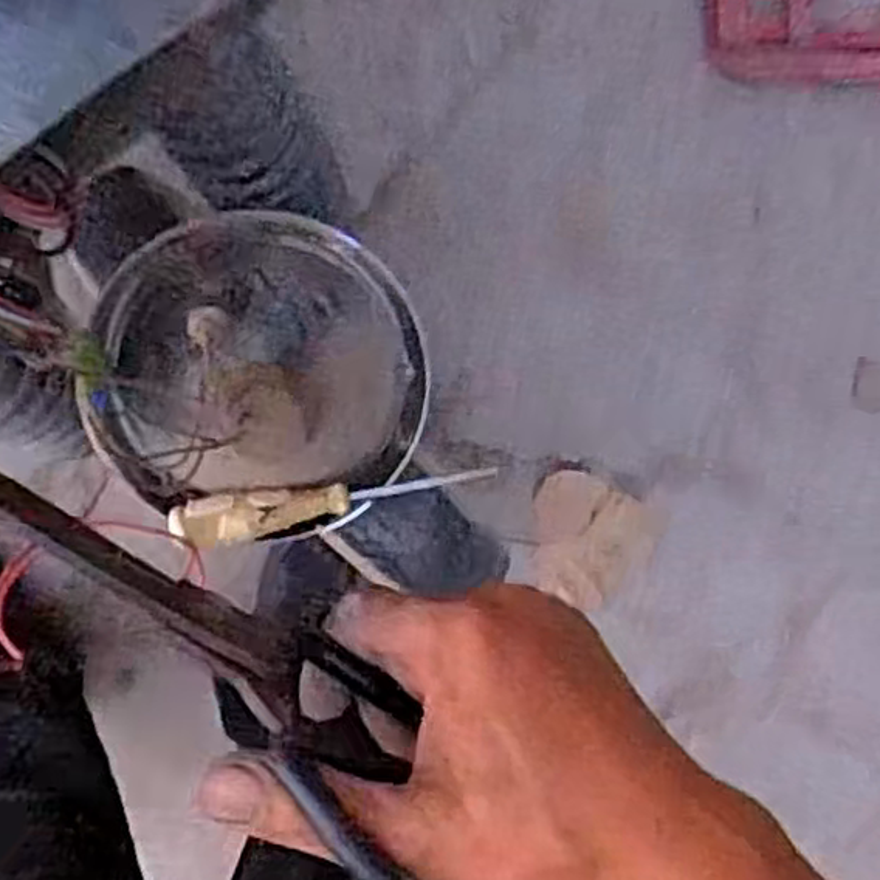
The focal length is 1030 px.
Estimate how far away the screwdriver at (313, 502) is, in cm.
59.8
